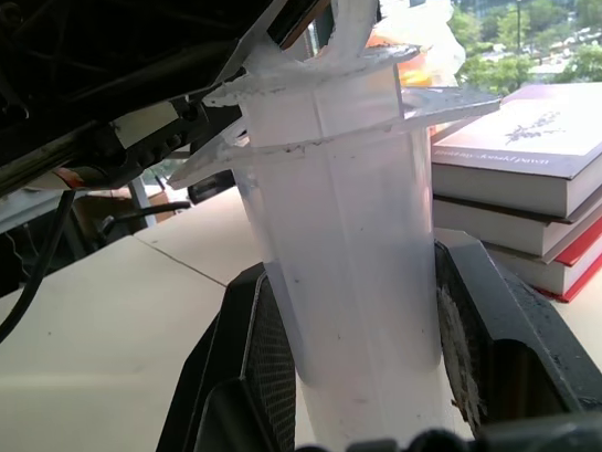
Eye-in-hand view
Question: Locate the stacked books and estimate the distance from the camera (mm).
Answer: (548, 167), 292 mm

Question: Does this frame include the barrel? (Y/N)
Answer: Y

